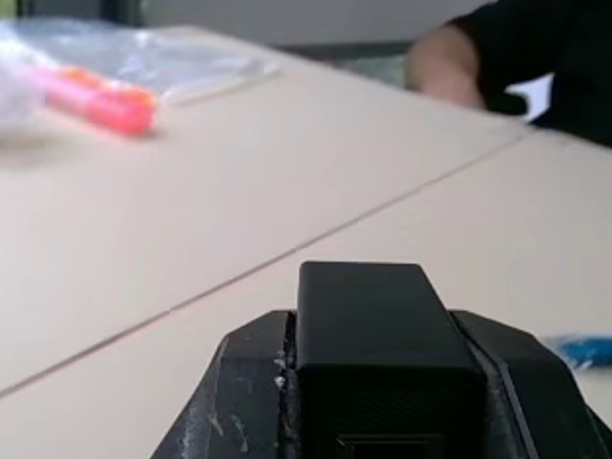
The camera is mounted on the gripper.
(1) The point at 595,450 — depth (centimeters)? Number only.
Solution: 6.4
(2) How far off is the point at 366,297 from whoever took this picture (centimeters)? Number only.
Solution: 8.9
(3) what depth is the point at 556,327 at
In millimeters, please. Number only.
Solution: 297
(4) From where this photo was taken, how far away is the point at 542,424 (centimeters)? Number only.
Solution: 6.6
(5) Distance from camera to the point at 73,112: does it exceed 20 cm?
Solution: Yes
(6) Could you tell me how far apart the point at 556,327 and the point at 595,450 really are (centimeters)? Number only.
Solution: 24.5
